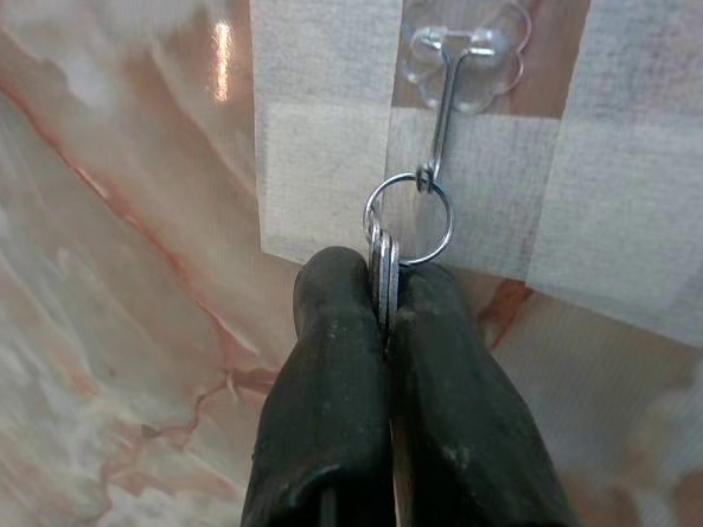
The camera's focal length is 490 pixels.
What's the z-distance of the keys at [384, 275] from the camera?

The depth is 9.9 cm.

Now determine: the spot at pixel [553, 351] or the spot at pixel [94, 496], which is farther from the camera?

It would be the spot at pixel [94, 496].

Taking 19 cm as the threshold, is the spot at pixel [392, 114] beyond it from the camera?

Nope

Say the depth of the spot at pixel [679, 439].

Roughly 9.3 cm.

